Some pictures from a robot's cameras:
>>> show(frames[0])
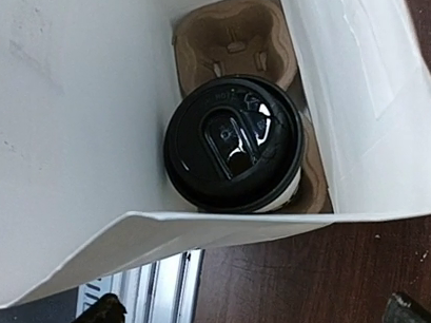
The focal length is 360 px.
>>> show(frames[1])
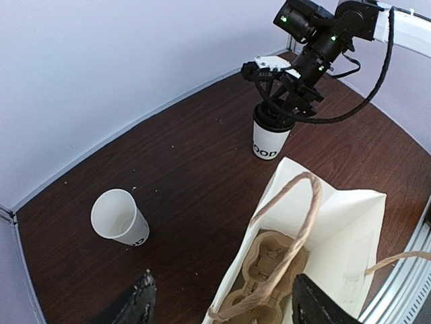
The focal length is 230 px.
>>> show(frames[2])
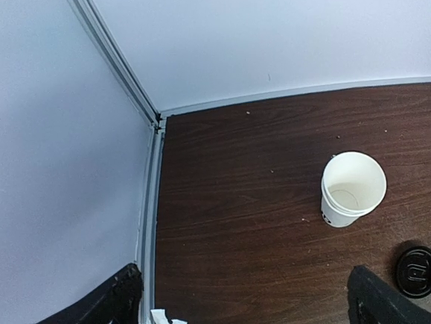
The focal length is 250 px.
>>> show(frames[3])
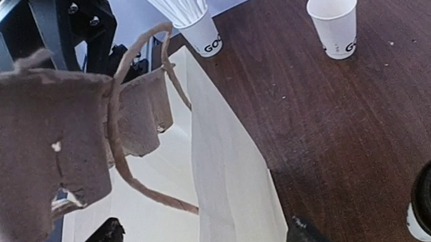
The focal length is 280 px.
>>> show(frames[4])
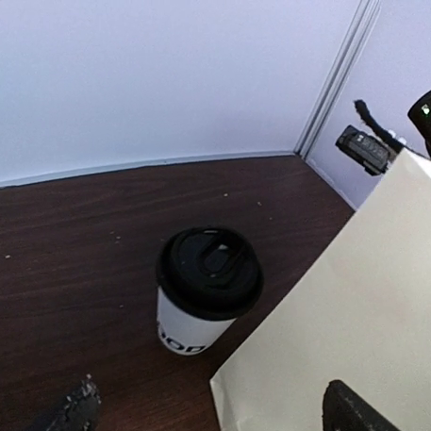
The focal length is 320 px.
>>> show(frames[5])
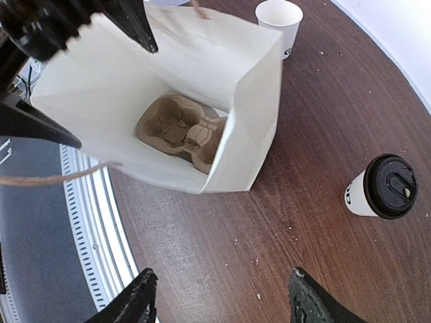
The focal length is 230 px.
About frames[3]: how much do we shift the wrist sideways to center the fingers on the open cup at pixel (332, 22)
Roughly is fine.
Right: 0.21 meters

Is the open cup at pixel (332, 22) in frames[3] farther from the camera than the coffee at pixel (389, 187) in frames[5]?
Yes

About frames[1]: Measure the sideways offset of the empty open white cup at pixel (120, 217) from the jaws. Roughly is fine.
Left: 0.20 meters

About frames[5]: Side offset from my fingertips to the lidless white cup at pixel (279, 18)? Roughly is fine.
Right: 0.12 meters

